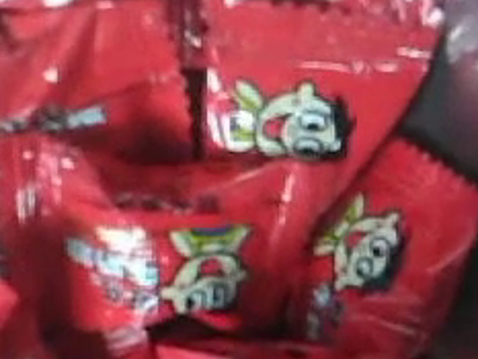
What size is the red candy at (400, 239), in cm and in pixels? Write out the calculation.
Actual size ≈ 2.8 cm
Edge pixels: (339, 347), (443, 166)
Size in pixels = sqrt((443 - 339)^2 + (347 - 166)^2) = 209 px
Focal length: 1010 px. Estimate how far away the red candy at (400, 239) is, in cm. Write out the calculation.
Depth = focal length * actual size / size in pixels = 1010 * 2.8 / 209 = 13.5 cm
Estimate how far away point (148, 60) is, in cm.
13.0
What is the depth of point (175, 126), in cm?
13.7
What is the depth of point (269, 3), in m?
0.124
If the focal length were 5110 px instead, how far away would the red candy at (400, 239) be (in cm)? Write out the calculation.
Depth = focal length * actual size / size in pixels = 5110 * 2.8 / 209 = 68.5 cm
